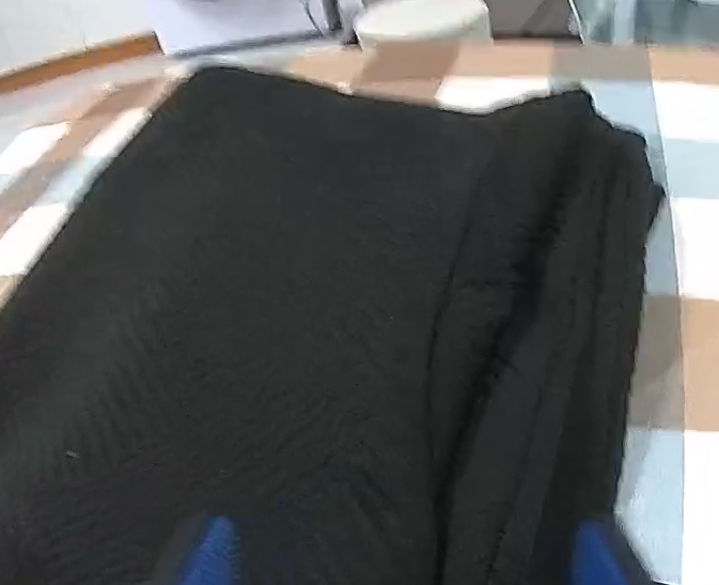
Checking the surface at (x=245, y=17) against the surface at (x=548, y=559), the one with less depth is the surface at (x=548, y=559).
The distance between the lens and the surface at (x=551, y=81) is 37.9 cm.
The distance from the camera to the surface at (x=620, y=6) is 79.4 cm.
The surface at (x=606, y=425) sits 18.2 cm from the camera.
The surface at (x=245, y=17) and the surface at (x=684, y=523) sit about 222.6 cm from each other.
